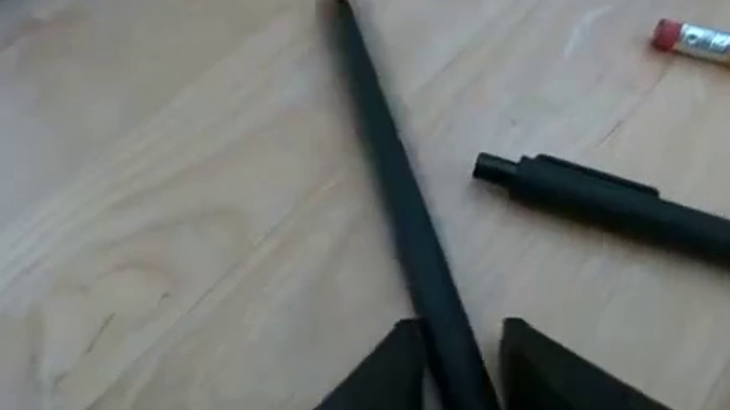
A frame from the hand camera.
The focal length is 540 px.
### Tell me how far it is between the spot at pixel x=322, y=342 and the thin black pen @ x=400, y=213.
2.8 cm

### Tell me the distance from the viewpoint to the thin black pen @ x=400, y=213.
10.5 cm

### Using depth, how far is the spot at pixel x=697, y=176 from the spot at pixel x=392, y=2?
7.7 cm

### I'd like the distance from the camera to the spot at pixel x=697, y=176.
10.5 cm

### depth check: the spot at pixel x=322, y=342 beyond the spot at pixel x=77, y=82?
No

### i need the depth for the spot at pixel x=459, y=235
10.4 cm

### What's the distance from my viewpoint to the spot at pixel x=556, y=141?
11.1 cm

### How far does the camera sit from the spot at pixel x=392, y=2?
13.0 cm

